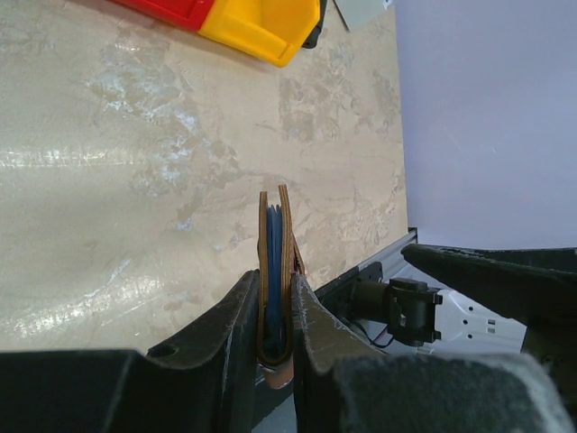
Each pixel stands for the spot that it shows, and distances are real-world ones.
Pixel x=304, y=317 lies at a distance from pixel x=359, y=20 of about 57 cm.
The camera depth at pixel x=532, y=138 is 62 cm.
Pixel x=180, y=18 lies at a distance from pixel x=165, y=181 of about 14 cm.
